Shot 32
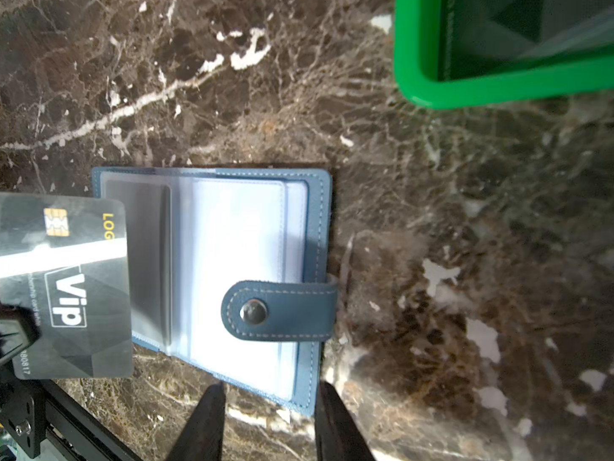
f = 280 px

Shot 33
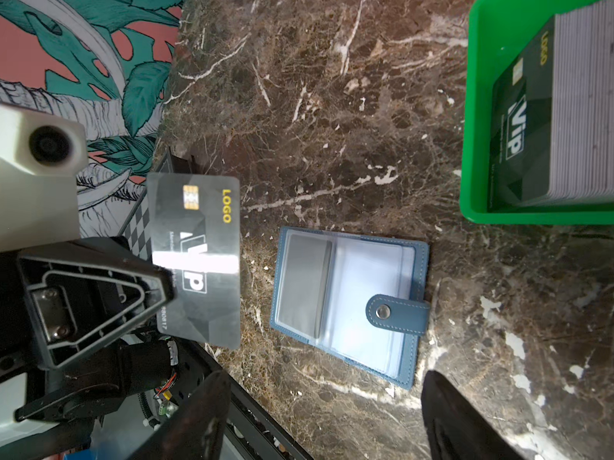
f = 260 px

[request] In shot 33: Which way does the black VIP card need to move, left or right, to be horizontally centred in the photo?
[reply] Right.
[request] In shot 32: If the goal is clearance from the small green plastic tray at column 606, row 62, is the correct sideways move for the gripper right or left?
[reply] Left.
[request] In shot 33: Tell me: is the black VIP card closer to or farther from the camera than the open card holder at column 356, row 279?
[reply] Closer.
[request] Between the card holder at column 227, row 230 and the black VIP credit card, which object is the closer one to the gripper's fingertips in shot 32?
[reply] The card holder.
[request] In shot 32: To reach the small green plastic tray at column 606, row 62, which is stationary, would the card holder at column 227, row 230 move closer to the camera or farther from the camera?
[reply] Closer.
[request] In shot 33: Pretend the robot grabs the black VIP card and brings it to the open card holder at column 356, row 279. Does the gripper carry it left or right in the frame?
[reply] Right.
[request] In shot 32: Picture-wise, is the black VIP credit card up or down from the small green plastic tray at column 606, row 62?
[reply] Down.
